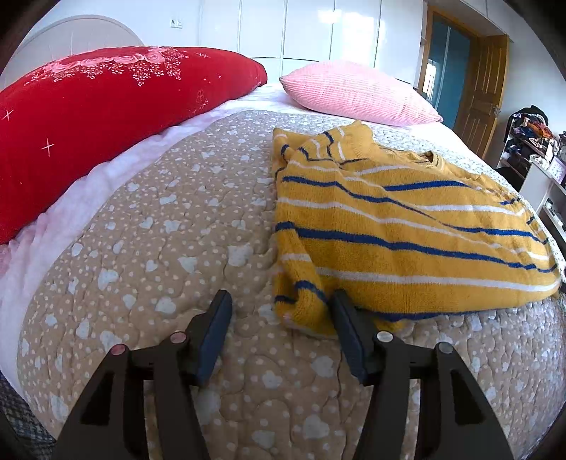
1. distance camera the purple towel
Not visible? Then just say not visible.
not visible
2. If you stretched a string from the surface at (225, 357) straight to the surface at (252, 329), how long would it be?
2.0 centimeters
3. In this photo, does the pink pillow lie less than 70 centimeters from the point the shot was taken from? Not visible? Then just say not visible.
Yes
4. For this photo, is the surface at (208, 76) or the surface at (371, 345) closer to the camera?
The surface at (371, 345)
